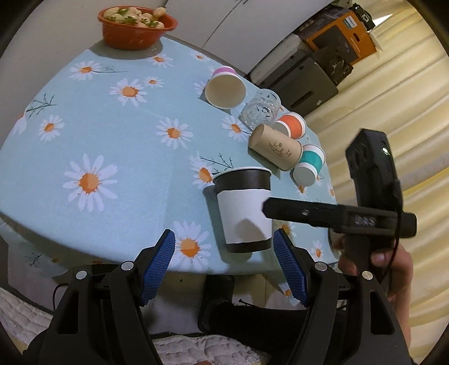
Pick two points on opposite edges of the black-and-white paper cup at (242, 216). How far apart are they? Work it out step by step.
Actual size ≈ 9.4 cm
Edge pixels: (242, 167), (243, 252)
Apparent size = √((243 − 242)² + (252 − 167)²) = 85 px
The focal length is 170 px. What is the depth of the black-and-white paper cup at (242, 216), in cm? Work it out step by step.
Depth = focal length × actual size ÷ apparent size = 170 × 9.4 ÷ 85 = 18.8 cm
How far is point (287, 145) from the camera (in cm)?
29.3
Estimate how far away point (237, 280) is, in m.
0.66
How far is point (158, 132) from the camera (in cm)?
21.6
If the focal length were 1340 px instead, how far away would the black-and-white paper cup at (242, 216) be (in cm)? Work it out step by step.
Depth = focal length × actual size ÷ apparent size = 1340 × 9.4 ÷ 85 = 148.2 cm
